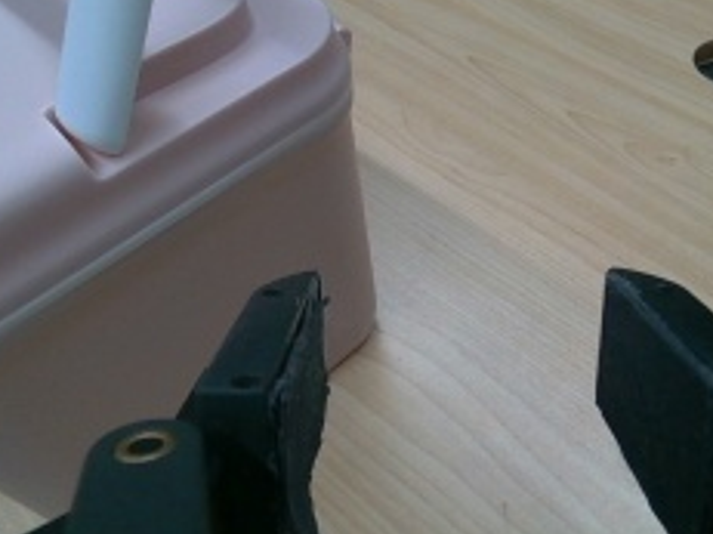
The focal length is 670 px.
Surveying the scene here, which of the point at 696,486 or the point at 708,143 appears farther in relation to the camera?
the point at 708,143

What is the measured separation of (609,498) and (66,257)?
20.0 centimetres

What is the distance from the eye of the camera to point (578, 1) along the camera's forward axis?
43.3 centimetres

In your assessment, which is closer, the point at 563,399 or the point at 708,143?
the point at 563,399

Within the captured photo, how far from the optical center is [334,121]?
0.652ft

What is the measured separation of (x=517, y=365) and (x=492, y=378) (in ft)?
0.040

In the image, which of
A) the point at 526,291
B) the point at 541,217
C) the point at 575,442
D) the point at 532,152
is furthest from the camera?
the point at 532,152

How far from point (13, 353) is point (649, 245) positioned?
0.263 m

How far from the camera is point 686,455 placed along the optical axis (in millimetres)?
74

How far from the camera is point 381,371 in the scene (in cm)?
28.5

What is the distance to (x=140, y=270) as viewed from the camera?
17.9 cm

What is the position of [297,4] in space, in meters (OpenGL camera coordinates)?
(-0.017, 0.077, -0.198)

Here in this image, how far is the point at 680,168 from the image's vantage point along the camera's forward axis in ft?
1.094

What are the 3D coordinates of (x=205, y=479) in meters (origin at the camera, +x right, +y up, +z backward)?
(-0.014, -0.020, -0.065)

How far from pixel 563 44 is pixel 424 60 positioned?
0.283ft

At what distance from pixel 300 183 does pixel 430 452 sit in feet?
0.402

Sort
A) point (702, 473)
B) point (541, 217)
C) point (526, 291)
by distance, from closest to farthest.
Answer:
point (702, 473) → point (526, 291) → point (541, 217)

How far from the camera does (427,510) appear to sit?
0.813 ft

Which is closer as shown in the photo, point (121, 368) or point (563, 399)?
point (121, 368)

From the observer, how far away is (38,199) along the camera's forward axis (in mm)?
157

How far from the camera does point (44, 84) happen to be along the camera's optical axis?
0.171m

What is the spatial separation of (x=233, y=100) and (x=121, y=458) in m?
0.127

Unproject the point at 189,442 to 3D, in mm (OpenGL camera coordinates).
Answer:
(-17, -18, -68)
